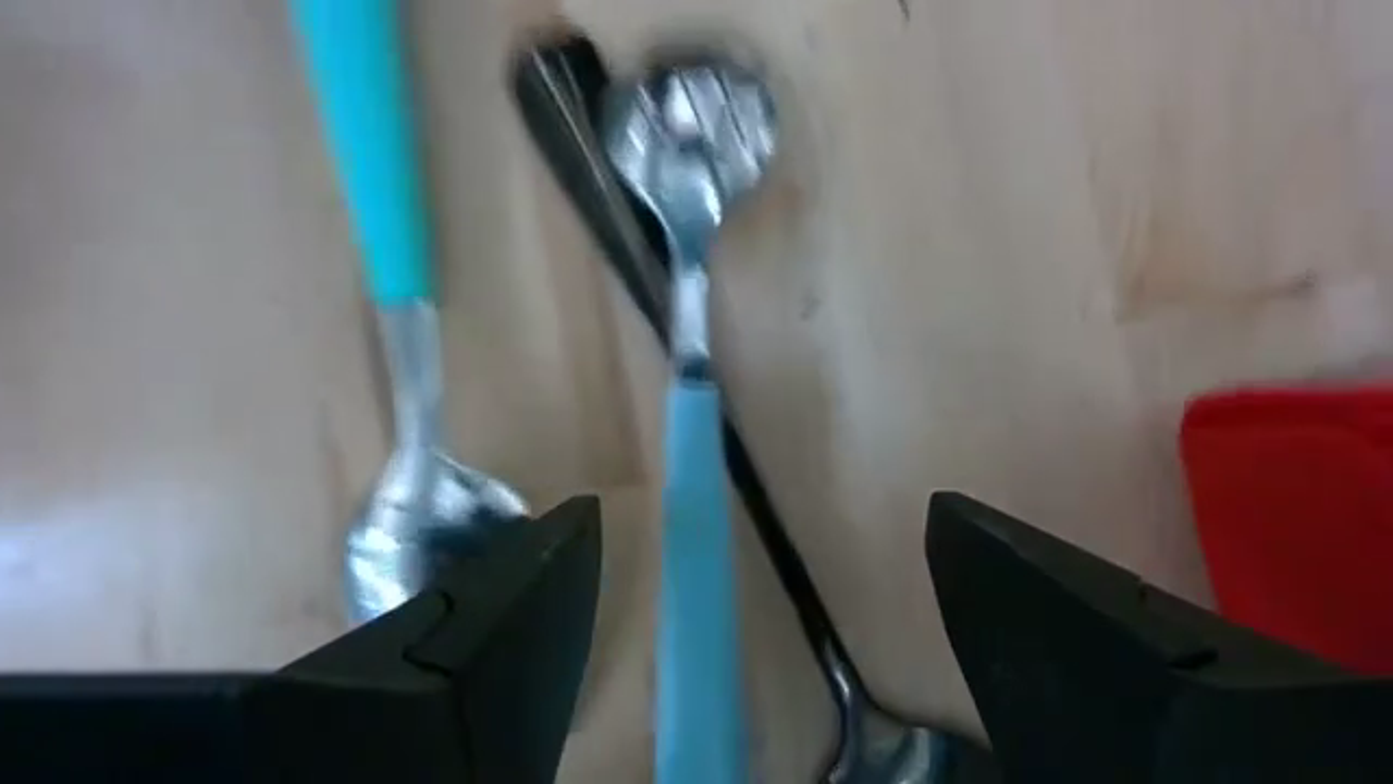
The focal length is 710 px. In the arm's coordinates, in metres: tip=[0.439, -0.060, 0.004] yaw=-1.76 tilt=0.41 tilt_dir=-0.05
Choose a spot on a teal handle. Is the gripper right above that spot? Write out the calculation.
Teal handle: pixel (388, 205)
Where the gripper would land: (765, 511)
Offset right in the image: about -0.064 m
Offset up in the image: about 0.053 m
Image right, in the arm's axes = (cos(yaw), sin(yaw)) = (cos(-1.76), sin(-1.76)) = (-0.188, -0.982)
Image up, in the arm's axes = (-sin(yaw), cos(yaw)) = (0.982, -0.188)
Move = offset right * image right + offset up * image up = -0.064 * (-0.188, -0.982) + 0.053 * (0.982, -0.188) = (0.064, 0.053) m
Target = tip + move = (0.439, -0.060) + (0.064, 0.053) = (0.503, -0.007) m
Distance to move = sqrt(0.064^2 + 0.053^2) = 0.083 m
Lined up (within 0.02 m)? 0.083 >= 0.02, so no
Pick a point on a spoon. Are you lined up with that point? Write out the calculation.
Spoon: pixel (432, 508)
Where the gripper would land: (765, 511)
Offset right in the image: about -0.057 m
Offset up in the image: about 0.001 m
Image right, in the arm's axes = (cos(yaw), sin(yaw)) = (cos(-1.76), sin(-1.76)) = (-0.188, -0.982)
Image up, in the arm's axes = (-sin(yaw), cos(yaw)) = (0.982, -0.188)
Move = offset right * image right + offset up * image up = -0.057 * (-0.188, -0.982) + 0.001 * (0.982, -0.188) = (0.012, 0.056) m
Target = tip + move = (0.439, -0.060) + (0.012, 0.056) = (0.451, -0.004) m
Distance to move = sqrt(0.012^2 + 0.056^2) = 0.057 m
Lined up (within 0.02 m)? 0.057 >= 0.02, so no
